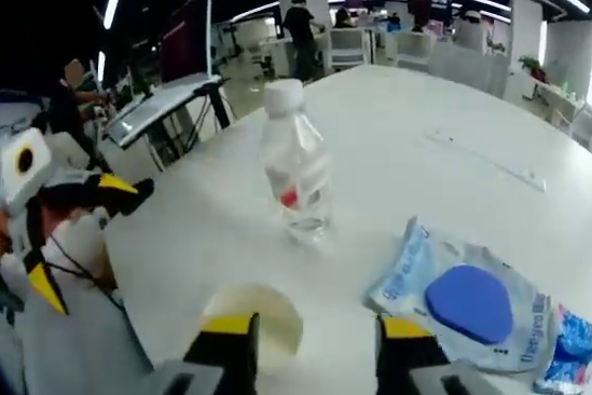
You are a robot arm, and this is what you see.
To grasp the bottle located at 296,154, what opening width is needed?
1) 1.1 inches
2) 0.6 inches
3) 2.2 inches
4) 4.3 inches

3

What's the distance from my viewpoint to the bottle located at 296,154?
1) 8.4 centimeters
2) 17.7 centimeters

2

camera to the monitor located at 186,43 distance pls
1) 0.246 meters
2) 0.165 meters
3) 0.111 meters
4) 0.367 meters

4

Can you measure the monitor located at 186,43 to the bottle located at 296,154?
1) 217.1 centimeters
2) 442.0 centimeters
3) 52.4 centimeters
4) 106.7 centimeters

3

